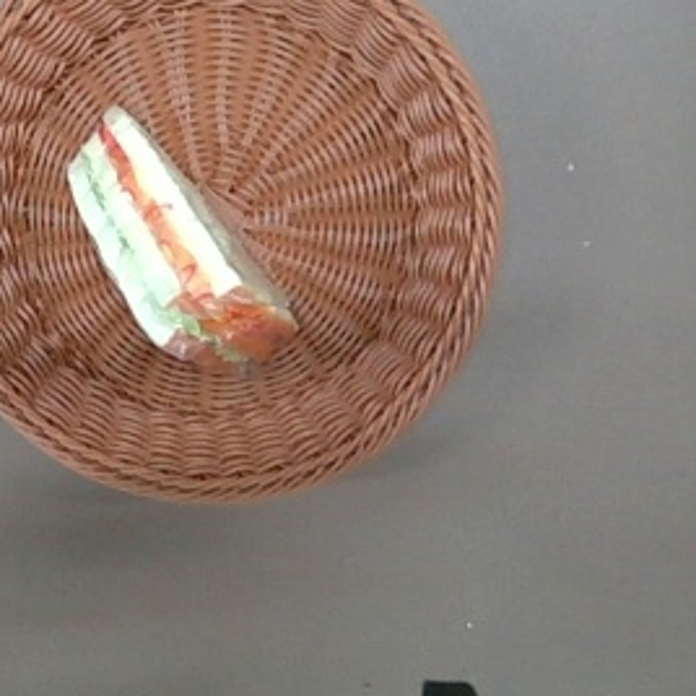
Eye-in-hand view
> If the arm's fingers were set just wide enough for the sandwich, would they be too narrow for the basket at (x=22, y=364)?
Yes.
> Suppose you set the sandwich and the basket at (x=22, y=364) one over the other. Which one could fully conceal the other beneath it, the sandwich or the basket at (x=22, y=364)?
The basket.
